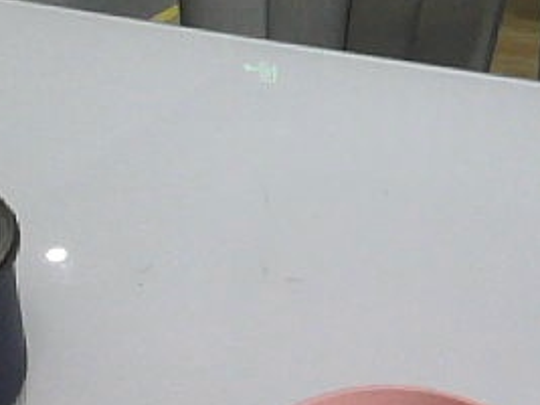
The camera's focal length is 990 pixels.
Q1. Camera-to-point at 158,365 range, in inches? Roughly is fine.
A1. 21 inches

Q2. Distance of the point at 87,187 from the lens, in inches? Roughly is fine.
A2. 28 inches

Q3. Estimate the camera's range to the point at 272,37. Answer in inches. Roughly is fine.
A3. 57 inches

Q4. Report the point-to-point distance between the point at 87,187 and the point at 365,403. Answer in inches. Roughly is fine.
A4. 14 inches

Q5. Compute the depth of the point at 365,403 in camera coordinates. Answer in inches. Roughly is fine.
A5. 17 inches

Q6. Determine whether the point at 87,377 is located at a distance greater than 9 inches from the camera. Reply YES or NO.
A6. YES

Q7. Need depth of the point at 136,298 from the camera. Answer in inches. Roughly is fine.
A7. 23 inches

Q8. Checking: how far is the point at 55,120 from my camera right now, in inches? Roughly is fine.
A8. 32 inches

